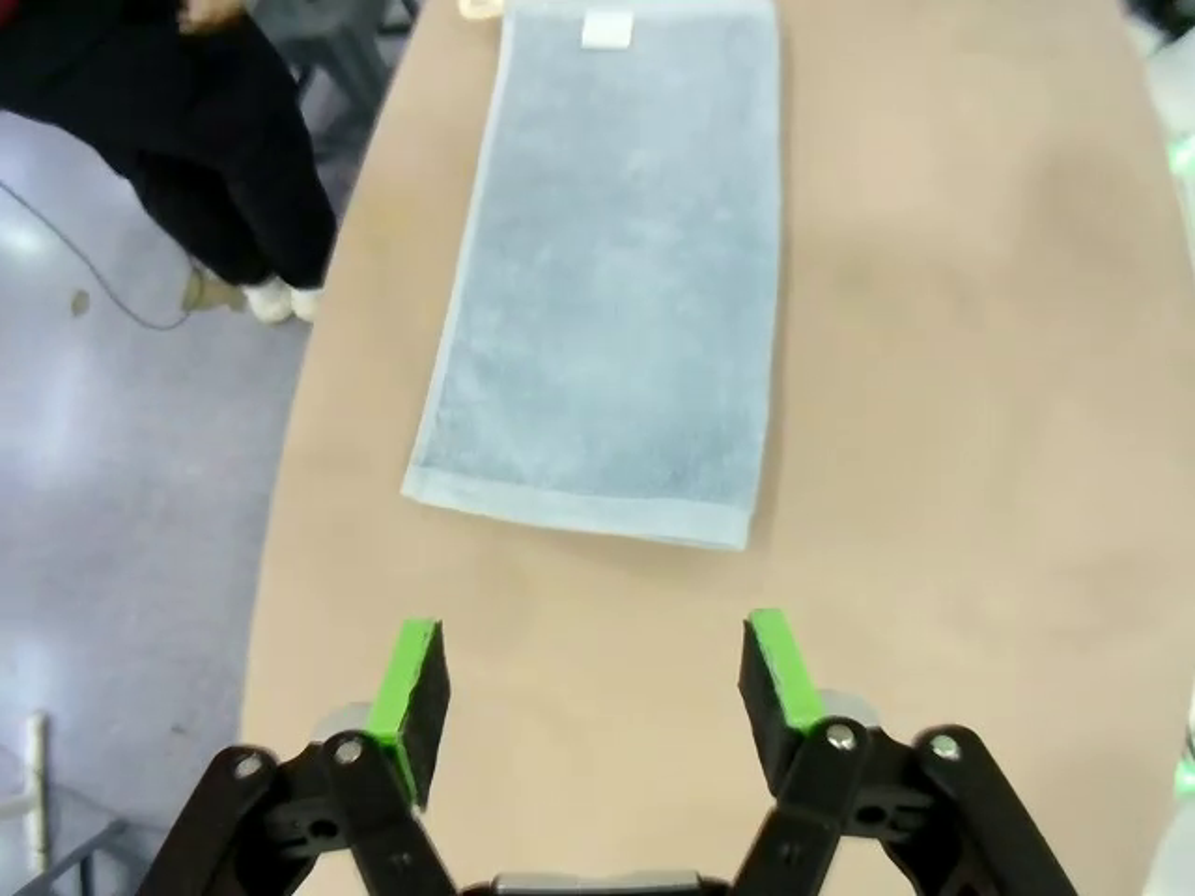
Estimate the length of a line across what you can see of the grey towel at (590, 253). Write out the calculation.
Physical size ≈ 17.8 cm
Edges: (465, 236), (776, 280)
Apparent size = √((776 - 465)² + (280 - 236)²) = 314 px
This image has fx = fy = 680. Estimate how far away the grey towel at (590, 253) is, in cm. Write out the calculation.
Distance from the camera = focal length · physical size / apparent size = 680 · 17.8 / 314 = 38.5 cm
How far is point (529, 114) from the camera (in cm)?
38.4
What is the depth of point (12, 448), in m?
1.342
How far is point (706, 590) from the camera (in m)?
0.335
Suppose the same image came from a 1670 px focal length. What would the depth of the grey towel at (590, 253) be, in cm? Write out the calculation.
Distance from the camera = focal length · physical size / apparent size = 1670 · 17.8 / 314 = 94.7 cm
